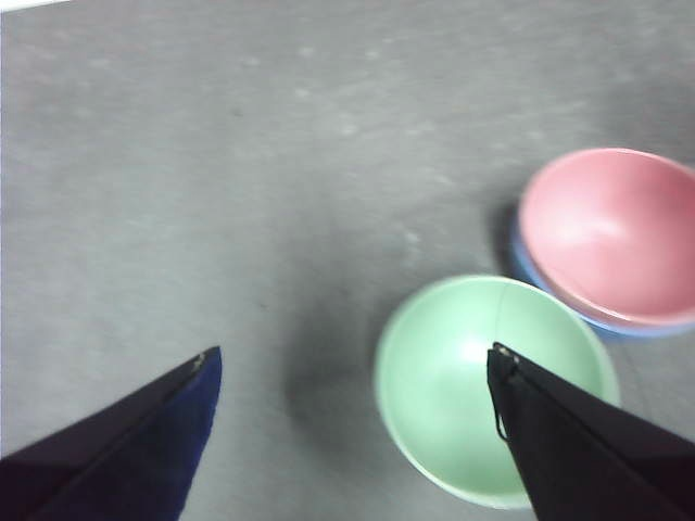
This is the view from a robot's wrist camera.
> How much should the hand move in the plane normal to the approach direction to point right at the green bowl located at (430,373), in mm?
58 millimetres right and 143 millimetres down
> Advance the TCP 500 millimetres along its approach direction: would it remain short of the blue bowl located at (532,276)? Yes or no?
No
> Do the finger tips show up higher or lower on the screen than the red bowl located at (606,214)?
Lower
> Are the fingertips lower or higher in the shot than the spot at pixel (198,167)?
Lower
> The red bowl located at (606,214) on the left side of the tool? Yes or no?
No
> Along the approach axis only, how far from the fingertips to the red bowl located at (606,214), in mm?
296 millimetres
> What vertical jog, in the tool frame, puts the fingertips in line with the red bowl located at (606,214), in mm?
39 millimetres down
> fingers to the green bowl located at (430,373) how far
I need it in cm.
26.1 centimetres
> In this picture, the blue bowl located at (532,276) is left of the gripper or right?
Right
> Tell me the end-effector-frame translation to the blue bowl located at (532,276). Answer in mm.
132 millimetres right, 68 millimetres down and 226 millimetres forward
